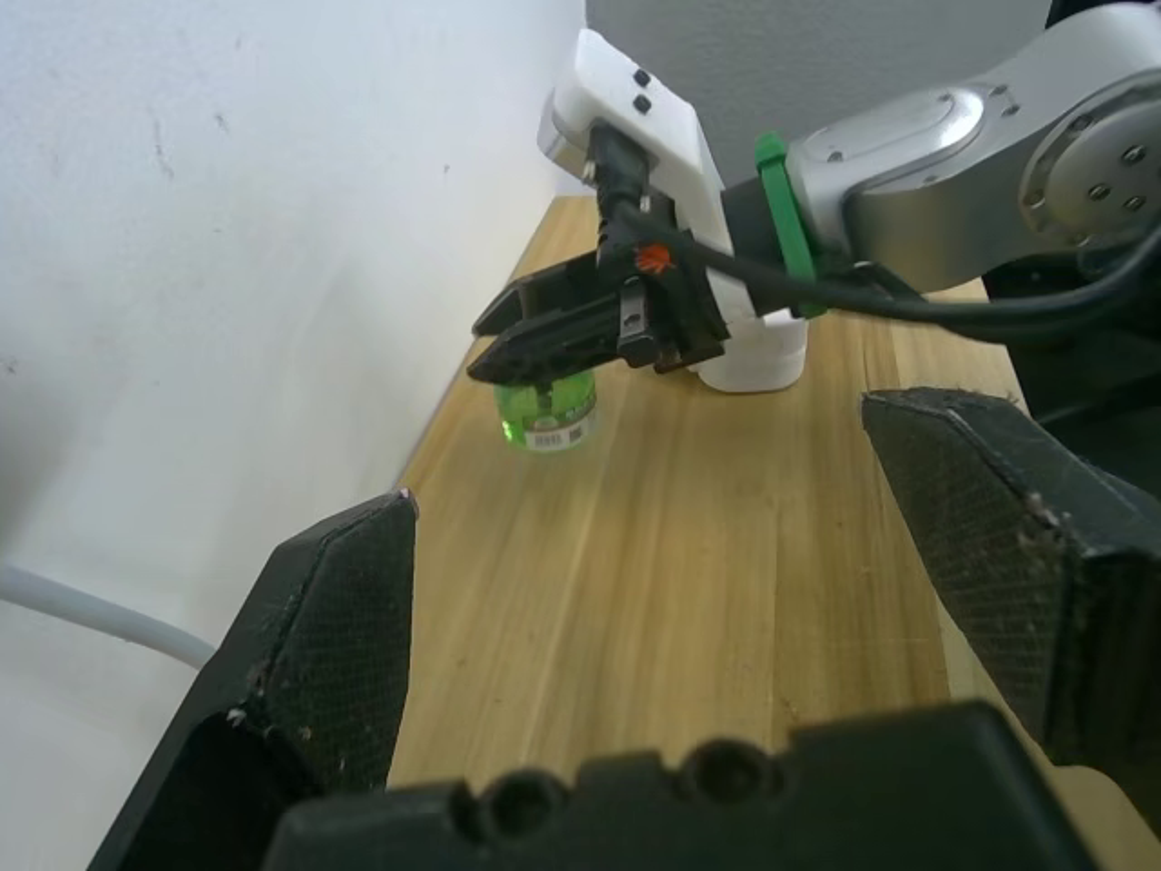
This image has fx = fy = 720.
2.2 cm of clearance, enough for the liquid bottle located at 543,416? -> no
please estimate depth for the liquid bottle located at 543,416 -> 31.7 cm
